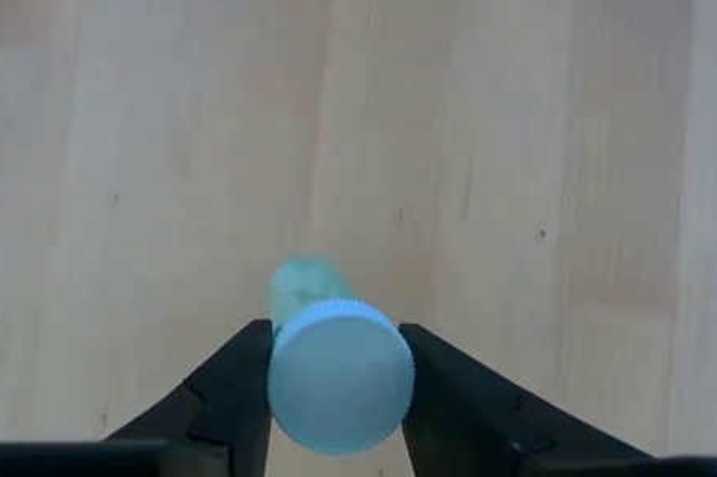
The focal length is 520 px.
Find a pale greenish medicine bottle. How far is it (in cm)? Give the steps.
Pixel: (332, 371)
Edges: (271, 355), (413, 357)
Apparent size = sqrt((413 - 271)^2 + (357 - 355)^2) = 142 px
True size: about 2.4 cm
Depth = focal length * true size / apparent size = 520 * 2.4 / 142 = 8.8 cm
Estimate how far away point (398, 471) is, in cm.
19.0
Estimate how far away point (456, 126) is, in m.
0.197
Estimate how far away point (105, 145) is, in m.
0.194
